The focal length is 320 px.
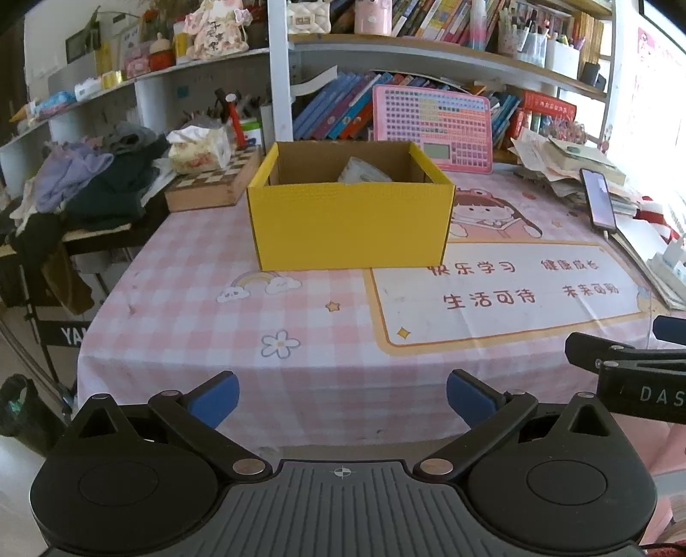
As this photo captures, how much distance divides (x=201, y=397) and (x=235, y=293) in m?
0.289

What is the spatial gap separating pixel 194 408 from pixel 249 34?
2.744 feet

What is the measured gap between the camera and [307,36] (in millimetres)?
543

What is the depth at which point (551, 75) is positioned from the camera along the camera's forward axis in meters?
0.565

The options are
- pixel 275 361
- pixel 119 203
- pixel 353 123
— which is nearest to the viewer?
pixel 275 361

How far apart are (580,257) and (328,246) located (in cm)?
44.4

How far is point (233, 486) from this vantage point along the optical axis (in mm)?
53

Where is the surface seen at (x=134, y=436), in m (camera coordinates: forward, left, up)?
(0.063, 0.053, -0.035)

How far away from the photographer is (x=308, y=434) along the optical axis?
36.3 cm

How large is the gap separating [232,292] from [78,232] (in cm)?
47.1

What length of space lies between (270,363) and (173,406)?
22.0cm

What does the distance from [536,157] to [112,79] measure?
1.177m

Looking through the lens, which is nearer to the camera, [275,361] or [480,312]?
[275,361]

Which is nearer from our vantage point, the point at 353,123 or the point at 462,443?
the point at 462,443

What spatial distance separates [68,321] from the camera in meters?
0.817

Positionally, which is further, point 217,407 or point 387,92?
point 387,92

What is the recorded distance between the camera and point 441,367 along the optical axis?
11.97 inches

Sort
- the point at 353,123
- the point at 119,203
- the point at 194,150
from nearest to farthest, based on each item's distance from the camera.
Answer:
1. the point at 119,203
2. the point at 194,150
3. the point at 353,123

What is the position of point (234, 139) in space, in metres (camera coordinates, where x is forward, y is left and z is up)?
(0.707, 0.277, 0.395)

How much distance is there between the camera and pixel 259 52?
1.941ft

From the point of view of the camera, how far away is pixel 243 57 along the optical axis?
2.491 feet

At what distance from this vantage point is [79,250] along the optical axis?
51.3 centimetres

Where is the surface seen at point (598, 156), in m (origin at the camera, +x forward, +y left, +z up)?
(0.592, -0.673, 0.374)
